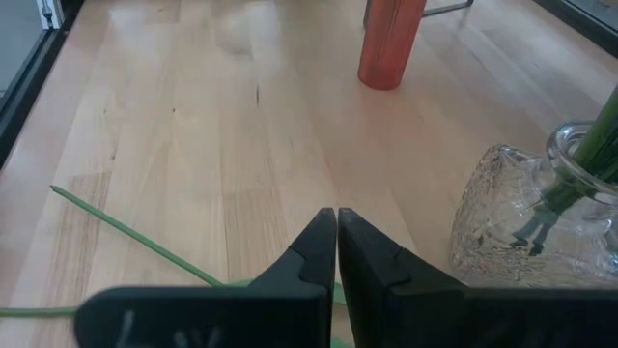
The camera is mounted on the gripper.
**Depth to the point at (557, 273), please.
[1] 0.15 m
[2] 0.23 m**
[1] 0.15 m

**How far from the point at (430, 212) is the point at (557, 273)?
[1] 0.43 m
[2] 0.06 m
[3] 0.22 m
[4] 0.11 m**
[4] 0.11 m

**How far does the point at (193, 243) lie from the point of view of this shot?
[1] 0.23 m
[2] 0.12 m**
[1] 0.23 m

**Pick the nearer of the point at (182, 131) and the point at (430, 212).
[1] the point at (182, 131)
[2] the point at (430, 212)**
[2] the point at (430, 212)

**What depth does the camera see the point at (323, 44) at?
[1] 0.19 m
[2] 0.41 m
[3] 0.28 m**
[2] 0.41 m

